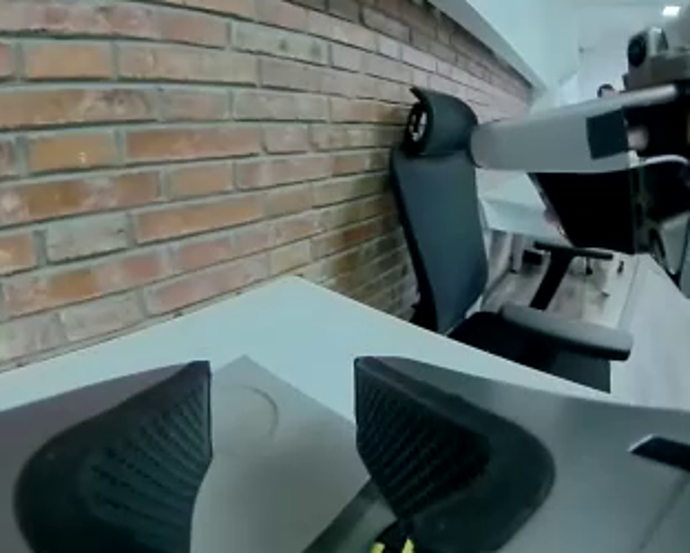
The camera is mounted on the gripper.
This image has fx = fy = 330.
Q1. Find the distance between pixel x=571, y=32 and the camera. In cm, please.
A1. 201.8 centimeters

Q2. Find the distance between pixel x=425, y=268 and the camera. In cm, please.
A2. 75.6 centimeters

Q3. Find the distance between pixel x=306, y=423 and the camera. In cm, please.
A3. 27.9 centimeters

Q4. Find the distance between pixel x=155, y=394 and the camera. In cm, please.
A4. 7.0 centimeters

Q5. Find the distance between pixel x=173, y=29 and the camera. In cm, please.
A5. 33.3 centimeters

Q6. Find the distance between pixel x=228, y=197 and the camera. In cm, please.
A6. 49.6 centimeters

